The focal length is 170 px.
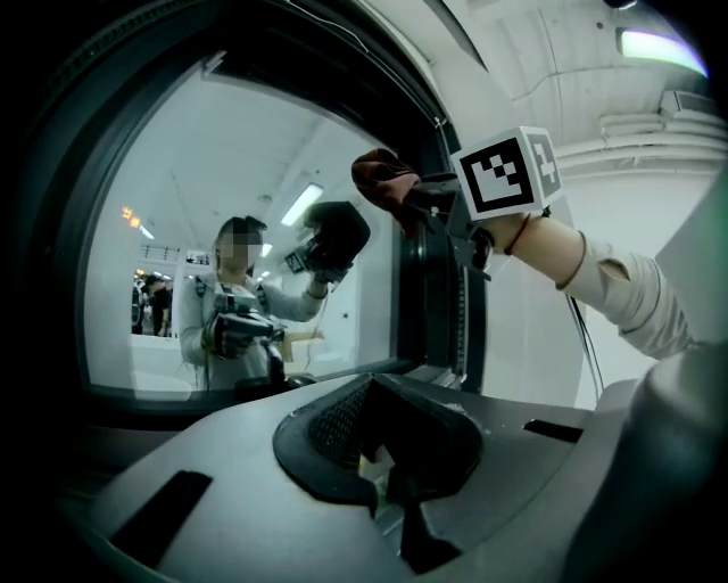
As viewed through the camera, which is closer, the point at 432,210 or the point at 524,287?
the point at 432,210

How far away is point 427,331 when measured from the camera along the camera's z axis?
39.8 cm

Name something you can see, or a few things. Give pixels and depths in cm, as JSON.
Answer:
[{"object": "cloth", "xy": [386, 180], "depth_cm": 19.2}]

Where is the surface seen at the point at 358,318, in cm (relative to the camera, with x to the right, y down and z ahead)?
(-3.4, 11.1, 67.7)

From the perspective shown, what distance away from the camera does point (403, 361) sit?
0.430 meters

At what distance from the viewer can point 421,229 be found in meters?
0.432

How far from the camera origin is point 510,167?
9.0 cm

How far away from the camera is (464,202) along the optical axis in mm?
141

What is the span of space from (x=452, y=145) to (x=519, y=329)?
1.820 ft

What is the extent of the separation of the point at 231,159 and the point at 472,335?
2.634 metres

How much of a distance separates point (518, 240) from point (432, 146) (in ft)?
1.520

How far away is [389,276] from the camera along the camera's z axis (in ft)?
1.716

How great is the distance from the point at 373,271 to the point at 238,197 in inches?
107.63

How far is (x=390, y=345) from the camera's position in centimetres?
49.7

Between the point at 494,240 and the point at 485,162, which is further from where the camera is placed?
the point at 494,240

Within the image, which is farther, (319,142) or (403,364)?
(319,142)

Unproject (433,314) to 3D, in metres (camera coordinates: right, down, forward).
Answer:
(0.157, 0.058, 0.389)

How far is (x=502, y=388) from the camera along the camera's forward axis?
315mm
